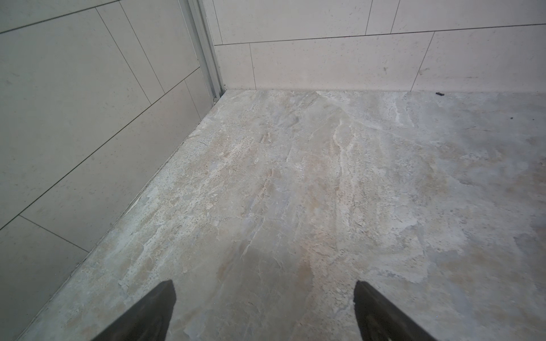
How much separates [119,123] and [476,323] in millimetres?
408

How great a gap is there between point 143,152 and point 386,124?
370 millimetres

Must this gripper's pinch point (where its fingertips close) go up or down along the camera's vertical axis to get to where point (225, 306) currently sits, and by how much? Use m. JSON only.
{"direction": "down", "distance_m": 0.047}

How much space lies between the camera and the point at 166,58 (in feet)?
1.019

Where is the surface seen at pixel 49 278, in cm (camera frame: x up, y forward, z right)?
(-10.3, 21.3, -24.4)

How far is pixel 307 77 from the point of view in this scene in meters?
0.399

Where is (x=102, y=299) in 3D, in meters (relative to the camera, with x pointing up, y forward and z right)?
(-0.102, 0.174, -0.150)

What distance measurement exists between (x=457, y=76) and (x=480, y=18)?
70 mm

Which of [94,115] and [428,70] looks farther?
[428,70]

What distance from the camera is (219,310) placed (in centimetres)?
15.7

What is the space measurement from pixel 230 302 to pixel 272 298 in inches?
1.41

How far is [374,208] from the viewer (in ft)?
0.638

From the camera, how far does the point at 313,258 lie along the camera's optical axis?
0.173 meters

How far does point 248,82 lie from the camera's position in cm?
43.6

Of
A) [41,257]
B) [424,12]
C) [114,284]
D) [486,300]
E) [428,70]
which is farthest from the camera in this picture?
[428,70]

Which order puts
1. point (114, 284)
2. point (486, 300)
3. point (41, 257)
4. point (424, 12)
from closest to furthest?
point (486, 300) → point (114, 284) → point (41, 257) → point (424, 12)

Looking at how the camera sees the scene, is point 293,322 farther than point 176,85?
No

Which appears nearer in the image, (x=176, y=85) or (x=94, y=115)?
(x=94, y=115)

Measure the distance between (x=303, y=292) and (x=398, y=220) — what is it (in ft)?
0.370

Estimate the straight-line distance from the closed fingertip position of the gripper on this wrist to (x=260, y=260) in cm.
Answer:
8.7

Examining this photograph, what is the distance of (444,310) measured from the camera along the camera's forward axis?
138 millimetres

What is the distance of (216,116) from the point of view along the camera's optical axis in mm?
367

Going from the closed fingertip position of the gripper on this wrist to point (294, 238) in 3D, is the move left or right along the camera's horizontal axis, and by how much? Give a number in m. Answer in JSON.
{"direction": "right", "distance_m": 0.030}

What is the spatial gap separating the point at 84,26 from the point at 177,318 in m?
0.305

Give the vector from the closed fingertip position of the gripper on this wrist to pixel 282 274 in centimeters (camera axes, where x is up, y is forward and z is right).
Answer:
(-2.7, 7.4, 1.7)

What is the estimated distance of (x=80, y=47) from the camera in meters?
0.214

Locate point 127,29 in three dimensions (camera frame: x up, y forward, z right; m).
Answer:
(0.188, 0.253, -0.183)
